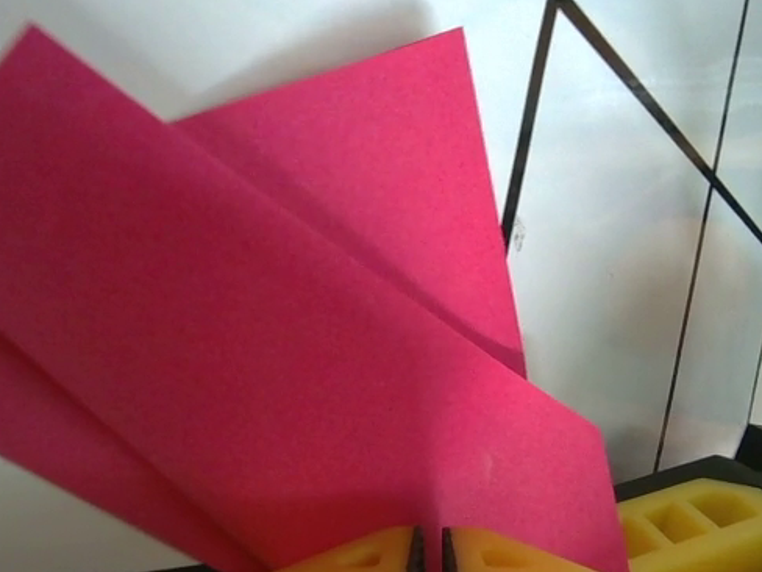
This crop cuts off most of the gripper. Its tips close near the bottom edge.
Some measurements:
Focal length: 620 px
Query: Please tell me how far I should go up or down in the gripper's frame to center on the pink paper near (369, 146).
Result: Up 57 millimeters
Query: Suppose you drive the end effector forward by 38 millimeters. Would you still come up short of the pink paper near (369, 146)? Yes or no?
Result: No
